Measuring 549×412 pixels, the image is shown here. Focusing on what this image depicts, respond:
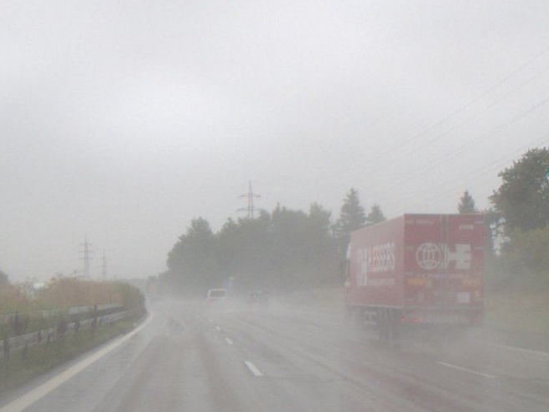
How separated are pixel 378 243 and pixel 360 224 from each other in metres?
0.79

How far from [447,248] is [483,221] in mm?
1427

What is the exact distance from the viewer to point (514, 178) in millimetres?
42630

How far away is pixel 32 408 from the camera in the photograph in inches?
735

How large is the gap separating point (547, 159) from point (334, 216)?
22.3 ft

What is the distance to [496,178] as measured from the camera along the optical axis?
42.8 m

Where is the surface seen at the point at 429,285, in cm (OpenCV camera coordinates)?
(486, 241, 4277)

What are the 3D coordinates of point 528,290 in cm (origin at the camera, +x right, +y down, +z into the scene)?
(797, 256, 4275)

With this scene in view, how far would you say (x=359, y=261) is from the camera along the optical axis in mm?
42890

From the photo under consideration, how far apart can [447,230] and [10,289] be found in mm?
14535

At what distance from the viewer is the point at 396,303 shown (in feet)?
141

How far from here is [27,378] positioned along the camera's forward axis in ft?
79.0

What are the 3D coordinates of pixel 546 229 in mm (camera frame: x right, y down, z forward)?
(8483, 725, 42592)

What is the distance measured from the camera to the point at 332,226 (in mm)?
42878

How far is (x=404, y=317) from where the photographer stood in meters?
42.7

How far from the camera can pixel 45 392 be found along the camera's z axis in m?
21.7
